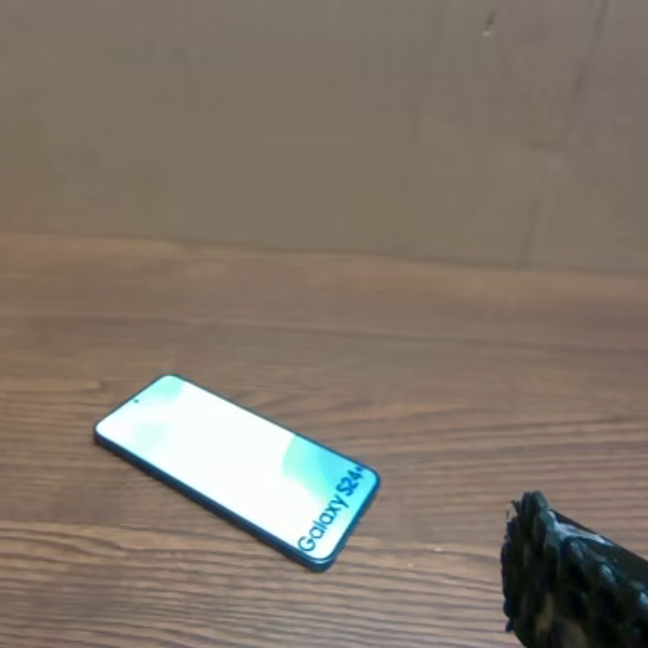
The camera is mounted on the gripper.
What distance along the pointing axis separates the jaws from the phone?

18.6 cm

